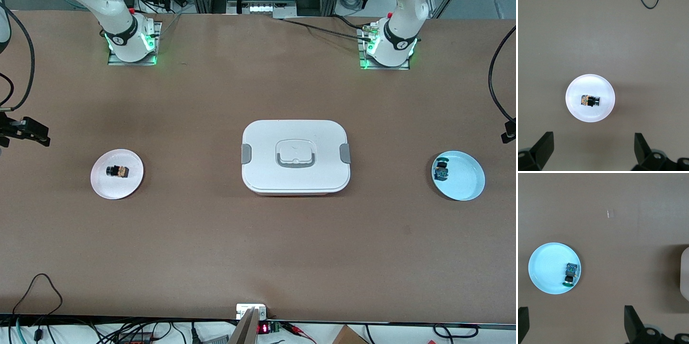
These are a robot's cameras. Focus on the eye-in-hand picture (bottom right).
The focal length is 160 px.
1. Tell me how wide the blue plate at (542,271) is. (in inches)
7 inches
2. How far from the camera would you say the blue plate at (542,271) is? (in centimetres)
58 centimetres
